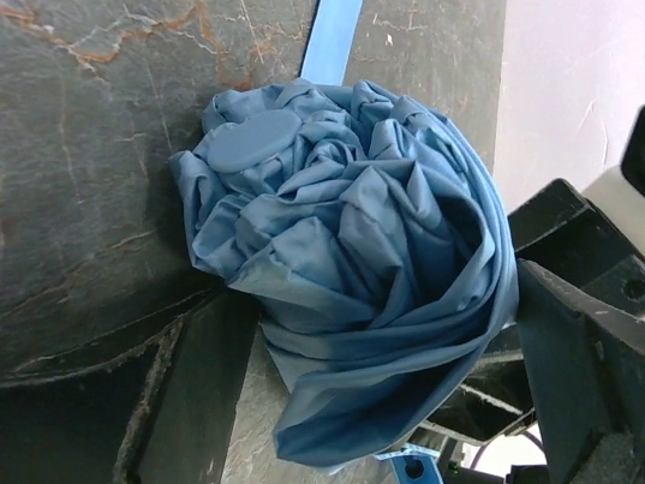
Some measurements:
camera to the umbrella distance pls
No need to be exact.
107 mm.
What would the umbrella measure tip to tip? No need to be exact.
96 mm.
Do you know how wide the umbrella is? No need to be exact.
64 mm.
